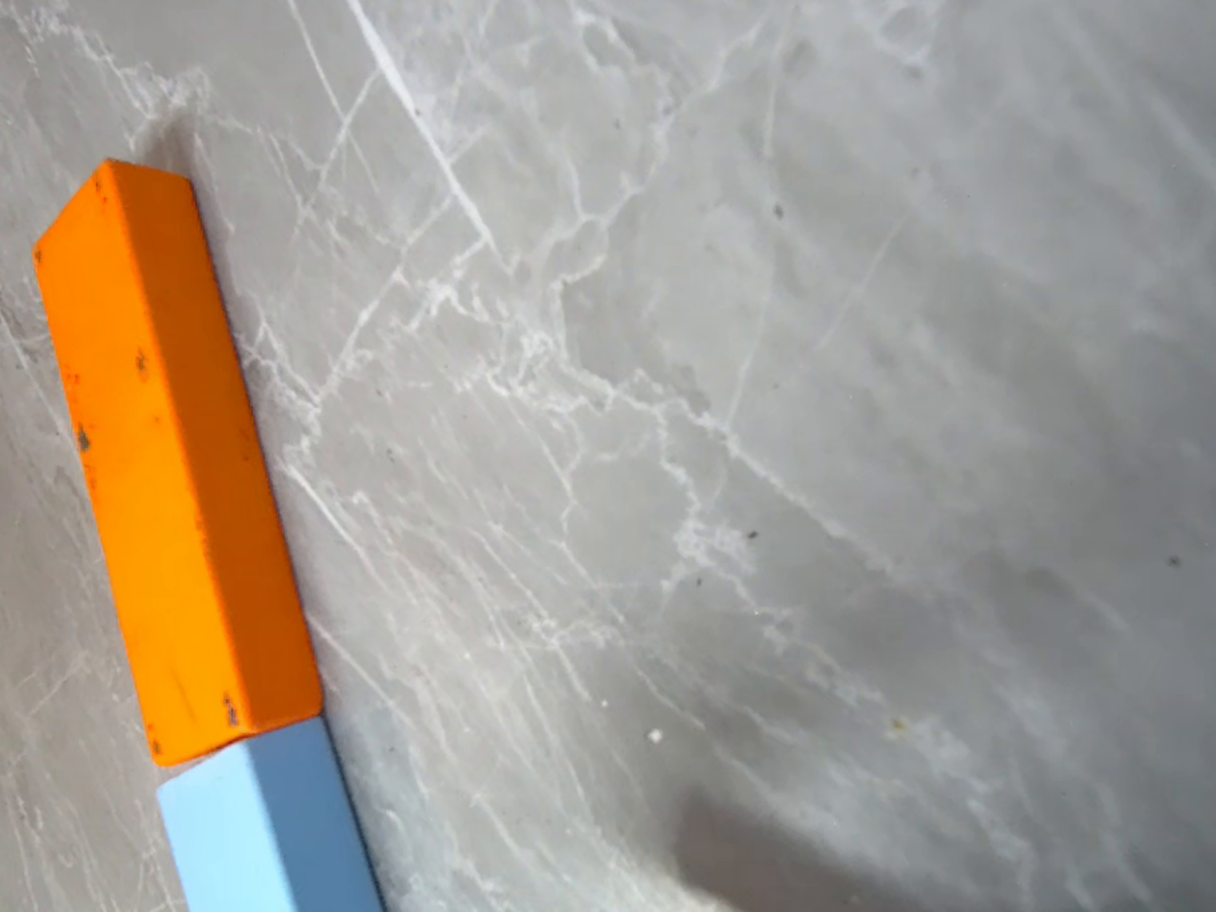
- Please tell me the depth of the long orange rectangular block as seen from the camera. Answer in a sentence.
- I'd estimate 13.8 centimeters.
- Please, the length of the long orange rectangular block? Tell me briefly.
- Around 8.8 centimeters long.
